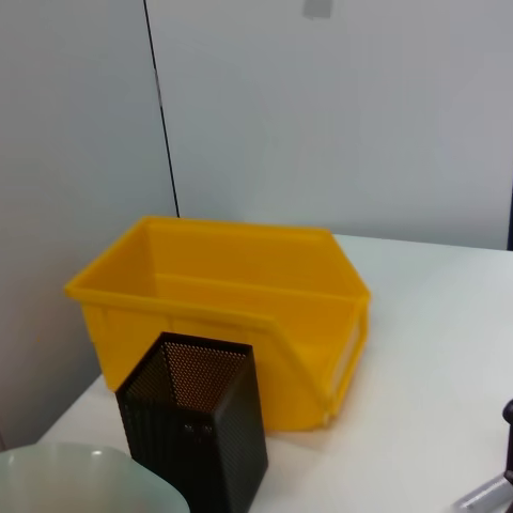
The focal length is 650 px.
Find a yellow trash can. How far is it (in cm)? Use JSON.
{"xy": [232, 313], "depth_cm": 45.8}
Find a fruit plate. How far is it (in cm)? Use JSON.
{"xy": [49, 480], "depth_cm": 45.6}
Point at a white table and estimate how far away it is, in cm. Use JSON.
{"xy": [432, 320], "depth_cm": 61.6}
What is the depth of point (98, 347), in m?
0.56
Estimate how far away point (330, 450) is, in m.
0.49
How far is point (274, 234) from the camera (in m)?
0.57
